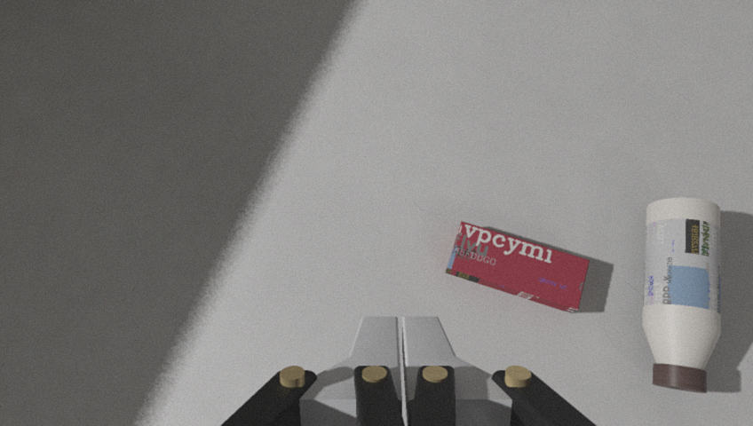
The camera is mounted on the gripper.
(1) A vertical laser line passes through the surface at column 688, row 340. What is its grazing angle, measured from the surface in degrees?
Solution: 67
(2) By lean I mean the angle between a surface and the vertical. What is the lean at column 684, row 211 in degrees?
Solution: 68
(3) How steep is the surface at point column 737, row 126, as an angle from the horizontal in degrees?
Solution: 0
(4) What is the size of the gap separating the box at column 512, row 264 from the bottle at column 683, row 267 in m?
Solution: 0.038
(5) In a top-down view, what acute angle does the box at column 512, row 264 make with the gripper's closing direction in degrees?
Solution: 19
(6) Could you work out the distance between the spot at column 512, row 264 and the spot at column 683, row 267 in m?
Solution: 0.106
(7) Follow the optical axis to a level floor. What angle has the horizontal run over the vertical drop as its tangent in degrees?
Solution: 18
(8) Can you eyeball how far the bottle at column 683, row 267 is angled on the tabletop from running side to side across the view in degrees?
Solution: 79
